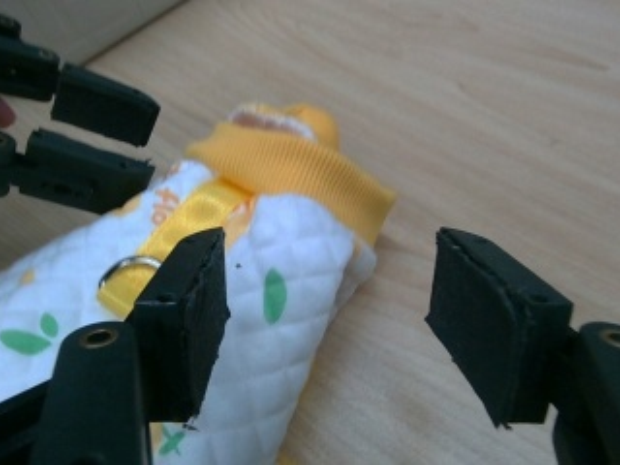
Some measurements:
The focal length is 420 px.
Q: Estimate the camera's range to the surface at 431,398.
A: Somewhere near 0.144 meters.
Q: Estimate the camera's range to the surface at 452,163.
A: Somewhere near 0.199 meters.
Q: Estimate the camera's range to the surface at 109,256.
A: Somewhere near 0.130 meters.
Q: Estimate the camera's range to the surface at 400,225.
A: Somewhere near 0.183 meters.
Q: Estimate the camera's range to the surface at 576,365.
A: Somewhere near 0.066 meters.
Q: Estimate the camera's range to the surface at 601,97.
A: Somewhere near 0.212 meters.
